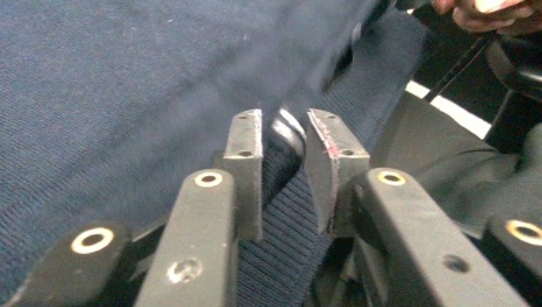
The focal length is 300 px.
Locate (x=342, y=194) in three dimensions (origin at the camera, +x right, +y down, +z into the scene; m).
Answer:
(0.021, 0.012, 0.085)

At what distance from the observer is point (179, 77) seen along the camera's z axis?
16.8 centimetres

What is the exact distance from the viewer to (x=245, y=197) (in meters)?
0.085

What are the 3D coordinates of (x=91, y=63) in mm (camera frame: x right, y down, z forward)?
(-100, -50, 162)

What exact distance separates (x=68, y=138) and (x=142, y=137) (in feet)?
0.105

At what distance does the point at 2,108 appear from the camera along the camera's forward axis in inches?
5.30

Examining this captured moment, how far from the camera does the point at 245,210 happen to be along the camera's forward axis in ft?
0.282

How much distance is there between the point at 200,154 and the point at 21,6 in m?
0.150

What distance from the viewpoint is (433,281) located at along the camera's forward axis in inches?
1.83

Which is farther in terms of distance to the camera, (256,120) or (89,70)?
(89,70)

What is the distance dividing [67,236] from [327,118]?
0.088 metres

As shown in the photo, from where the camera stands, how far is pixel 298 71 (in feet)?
0.634

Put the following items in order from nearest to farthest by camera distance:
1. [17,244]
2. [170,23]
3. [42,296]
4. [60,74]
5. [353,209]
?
[42,296], [353,209], [17,244], [60,74], [170,23]

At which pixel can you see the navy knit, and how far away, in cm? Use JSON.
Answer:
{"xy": [116, 72], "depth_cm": 16.1}

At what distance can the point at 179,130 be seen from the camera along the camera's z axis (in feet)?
0.488

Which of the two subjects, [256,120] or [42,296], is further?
[256,120]

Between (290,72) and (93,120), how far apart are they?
0.117 m

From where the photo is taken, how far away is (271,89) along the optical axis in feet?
0.592
